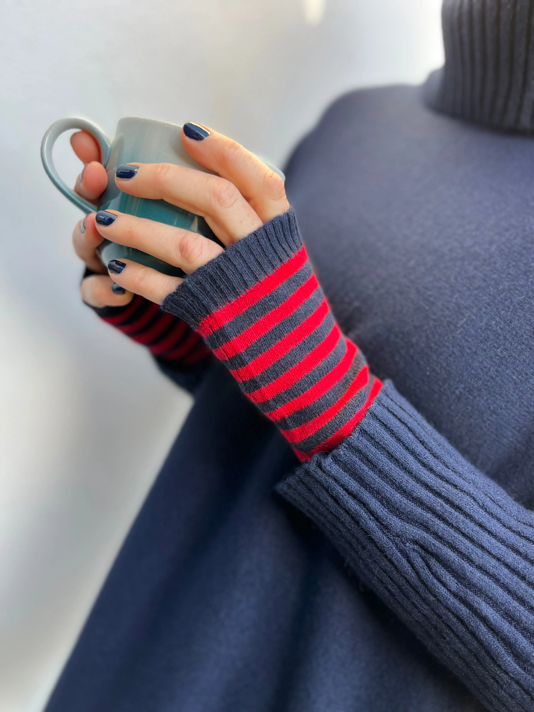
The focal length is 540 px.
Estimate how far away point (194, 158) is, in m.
0.294
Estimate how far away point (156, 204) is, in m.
0.297
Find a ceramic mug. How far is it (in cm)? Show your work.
Pixel: (124, 152)
Edges: (77, 118), (181, 276)
Apparent size = √((181 - 77)² + (276 - 118)²) = 189 px
Actual size ≈ 10.5 cm
Distance from the camera = focal length × actual size / apparent size = 540 × 10.5 / 189 = 30.0 cm
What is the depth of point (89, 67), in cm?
37.0
